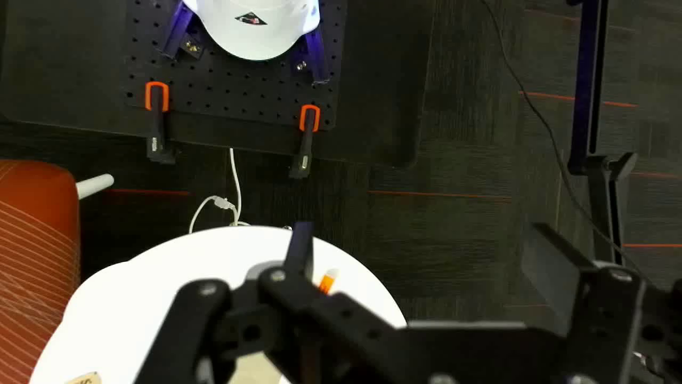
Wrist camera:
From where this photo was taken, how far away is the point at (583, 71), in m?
~0.526 m
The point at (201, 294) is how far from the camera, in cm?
~10.4 cm
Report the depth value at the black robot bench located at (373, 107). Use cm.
~61.9 cm
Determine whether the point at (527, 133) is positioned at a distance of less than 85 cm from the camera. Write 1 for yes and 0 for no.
0
